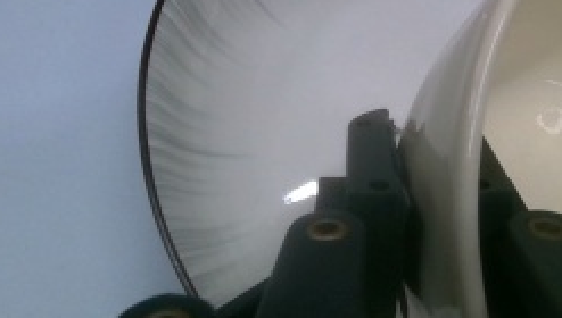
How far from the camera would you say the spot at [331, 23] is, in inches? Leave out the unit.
6.1
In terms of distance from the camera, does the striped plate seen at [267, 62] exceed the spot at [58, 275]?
yep
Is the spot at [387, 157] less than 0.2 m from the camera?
yep
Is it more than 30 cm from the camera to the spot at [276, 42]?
nope
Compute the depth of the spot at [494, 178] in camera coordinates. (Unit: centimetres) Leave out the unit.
7.2
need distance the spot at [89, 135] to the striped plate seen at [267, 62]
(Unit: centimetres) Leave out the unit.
5.0
